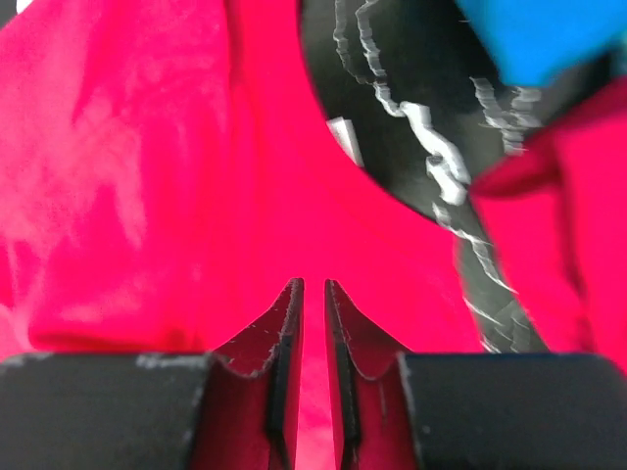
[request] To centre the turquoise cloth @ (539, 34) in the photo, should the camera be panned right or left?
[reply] right
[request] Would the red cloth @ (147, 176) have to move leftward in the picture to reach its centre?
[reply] no
